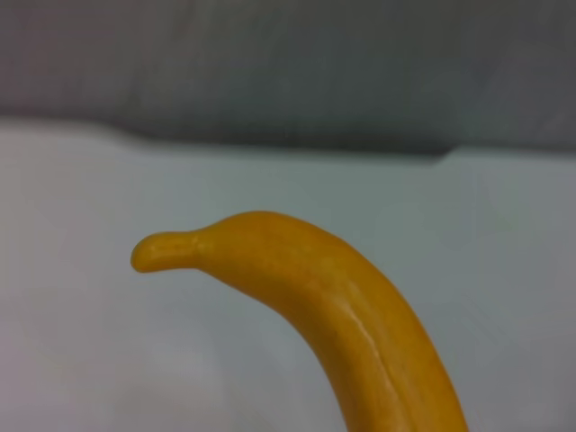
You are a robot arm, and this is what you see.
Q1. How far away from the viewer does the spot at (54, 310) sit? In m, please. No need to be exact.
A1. 0.33 m

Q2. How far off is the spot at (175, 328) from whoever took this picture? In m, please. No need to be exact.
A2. 0.34 m

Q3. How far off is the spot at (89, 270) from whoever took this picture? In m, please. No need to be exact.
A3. 0.35 m

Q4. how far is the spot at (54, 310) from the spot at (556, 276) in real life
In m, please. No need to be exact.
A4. 0.40 m

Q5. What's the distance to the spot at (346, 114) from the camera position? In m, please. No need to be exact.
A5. 0.53 m

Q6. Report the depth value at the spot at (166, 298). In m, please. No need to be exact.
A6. 0.35 m

